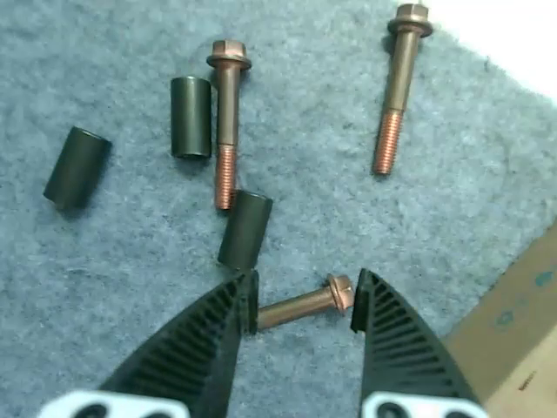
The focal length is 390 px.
Q1. How far does the sleeve extend at its longest?
A1. I'd guess 3.5 cm.

Q2. width of the sleeve?
A2. I'd say 1.6 cm.

Q3. Depth reading at the sleeve?
A3. About 17.1 cm.

